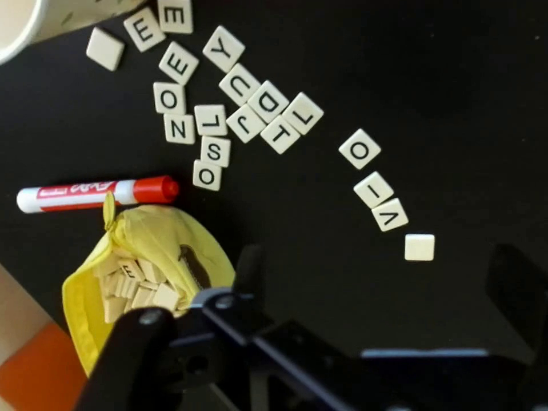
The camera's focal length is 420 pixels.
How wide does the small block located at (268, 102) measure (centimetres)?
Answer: 1.9cm
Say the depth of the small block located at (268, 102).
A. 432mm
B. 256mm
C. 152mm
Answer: B
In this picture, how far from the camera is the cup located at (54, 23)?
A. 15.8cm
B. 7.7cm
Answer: A
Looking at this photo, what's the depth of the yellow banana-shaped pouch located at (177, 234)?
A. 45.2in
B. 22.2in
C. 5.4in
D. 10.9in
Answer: D
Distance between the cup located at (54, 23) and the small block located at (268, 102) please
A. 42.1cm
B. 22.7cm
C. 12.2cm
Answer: C
